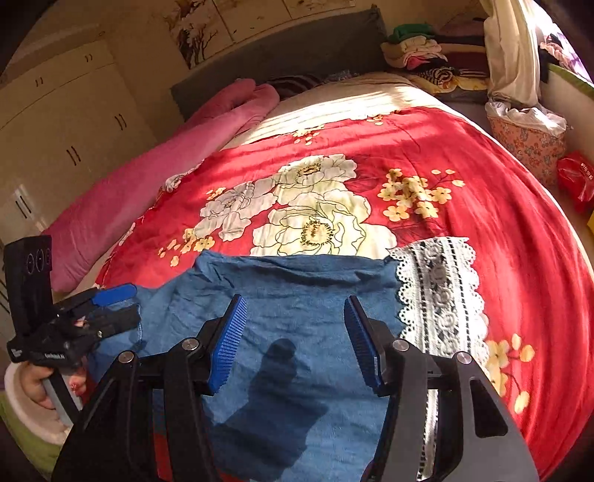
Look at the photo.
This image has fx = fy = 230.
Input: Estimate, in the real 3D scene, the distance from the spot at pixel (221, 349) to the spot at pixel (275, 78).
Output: Approximately 204.2 centimeters
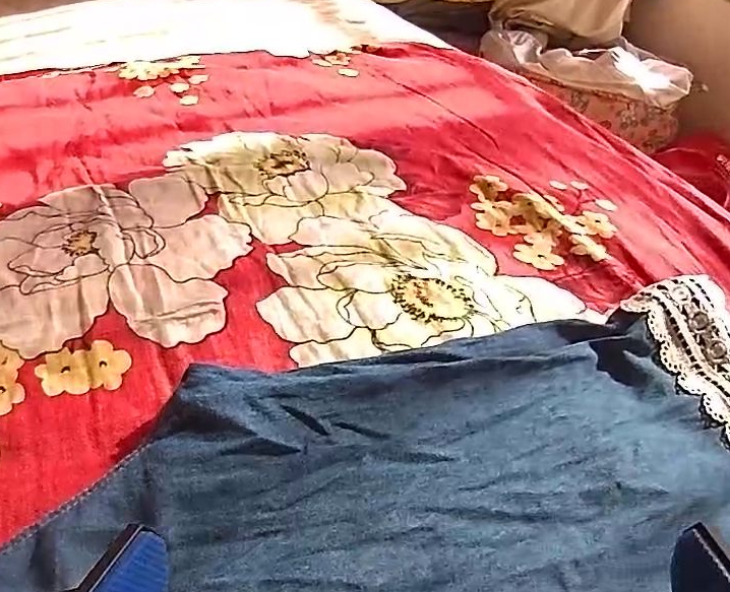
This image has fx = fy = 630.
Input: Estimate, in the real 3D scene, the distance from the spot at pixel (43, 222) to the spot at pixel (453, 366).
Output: Approximately 24.9 centimeters
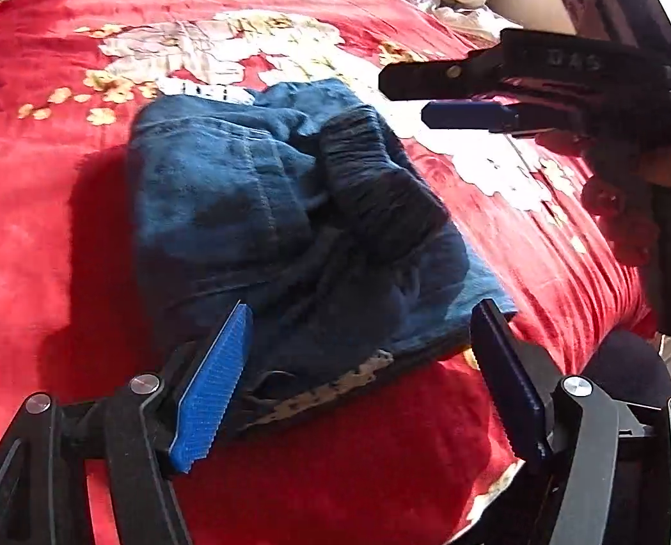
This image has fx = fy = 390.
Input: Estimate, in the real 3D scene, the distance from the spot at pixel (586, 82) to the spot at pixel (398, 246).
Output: Approximately 10.0 centimeters
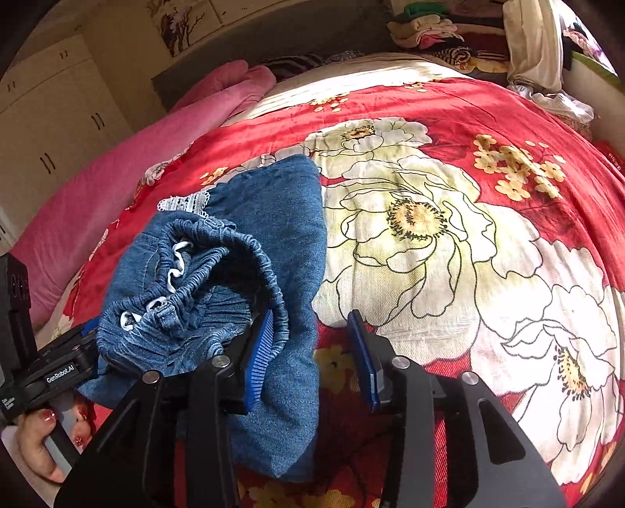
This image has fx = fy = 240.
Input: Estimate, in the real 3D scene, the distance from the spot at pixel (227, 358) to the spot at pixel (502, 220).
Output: Approximately 17.7 centimeters
